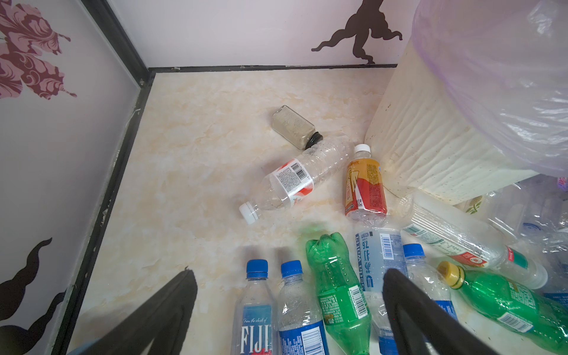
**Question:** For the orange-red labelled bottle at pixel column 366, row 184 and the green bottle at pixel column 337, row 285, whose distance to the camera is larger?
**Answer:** the orange-red labelled bottle

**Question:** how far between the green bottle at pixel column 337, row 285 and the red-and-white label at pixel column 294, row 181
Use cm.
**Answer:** 14.4 centimeters

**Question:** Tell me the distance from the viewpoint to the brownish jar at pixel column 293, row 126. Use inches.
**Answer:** 15.4 inches

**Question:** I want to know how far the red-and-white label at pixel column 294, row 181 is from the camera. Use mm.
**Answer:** 311 millimeters

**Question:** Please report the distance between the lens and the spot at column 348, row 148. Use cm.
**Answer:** 36.5 centimeters

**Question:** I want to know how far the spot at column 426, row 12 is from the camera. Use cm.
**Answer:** 21.9 centimeters

